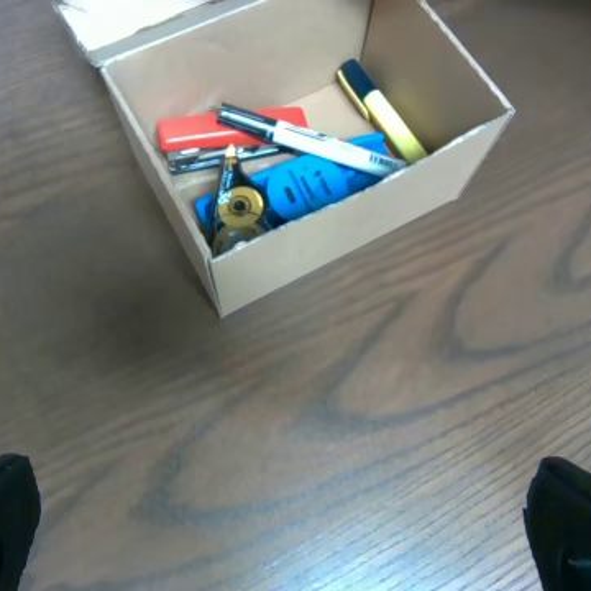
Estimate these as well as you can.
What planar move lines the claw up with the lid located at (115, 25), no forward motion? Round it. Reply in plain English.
Just 5 in to the left and 3 in up.
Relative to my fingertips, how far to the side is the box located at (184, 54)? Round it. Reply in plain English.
Should be 2 in to the left.
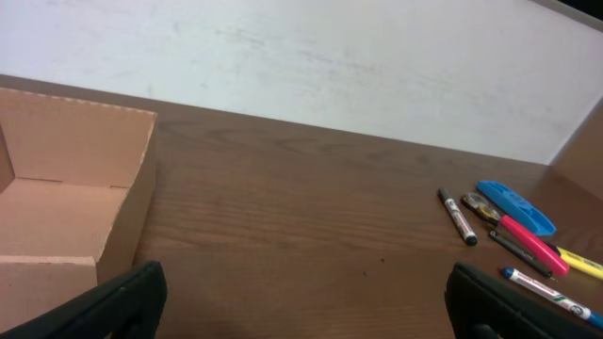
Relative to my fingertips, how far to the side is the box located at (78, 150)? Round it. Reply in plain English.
Should be 9 in to the left.
